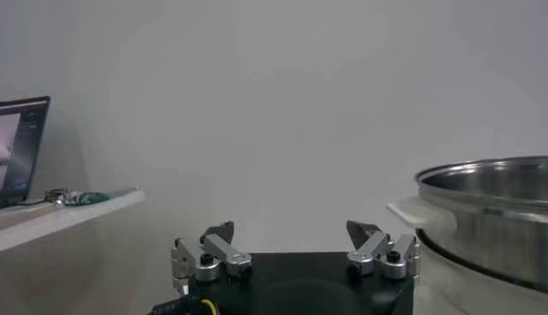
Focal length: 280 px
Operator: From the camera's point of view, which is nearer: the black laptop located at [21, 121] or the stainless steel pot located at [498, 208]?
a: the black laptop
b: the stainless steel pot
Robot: b
